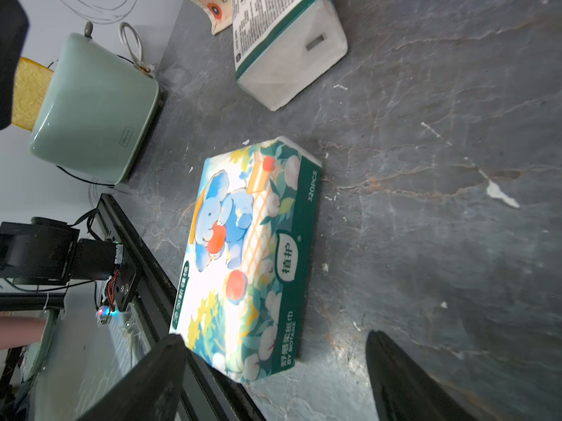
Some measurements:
[request] What would you say the width of the elephant tissue pack is, in centimetres? A rough figure will do. Write numbers in words.
[reply] Ten centimetres.
